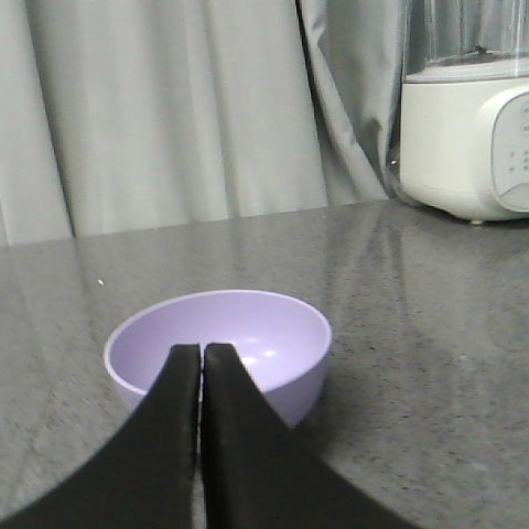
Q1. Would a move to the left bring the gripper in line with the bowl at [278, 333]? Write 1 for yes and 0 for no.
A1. 0

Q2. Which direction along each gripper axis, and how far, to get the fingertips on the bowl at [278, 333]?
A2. right 52 mm, down 115 mm, forward 220 mm

